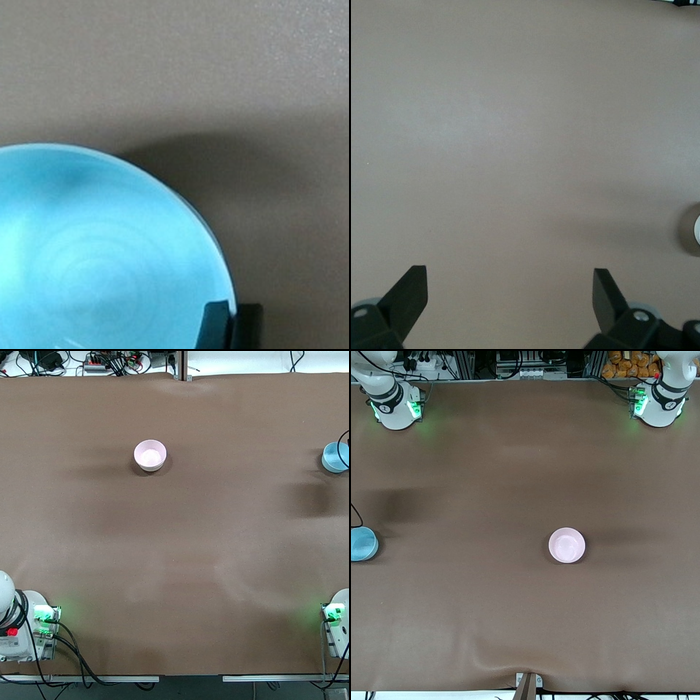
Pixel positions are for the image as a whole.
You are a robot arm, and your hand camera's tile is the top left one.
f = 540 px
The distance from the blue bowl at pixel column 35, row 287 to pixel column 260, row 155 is 9.0 cm.
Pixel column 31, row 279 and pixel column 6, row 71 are 7.1 cm apart.
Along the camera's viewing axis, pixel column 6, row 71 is 19.0 cm out.
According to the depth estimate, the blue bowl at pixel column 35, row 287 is 19.7 cm from the camera.
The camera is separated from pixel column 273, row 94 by 17.3 cm.
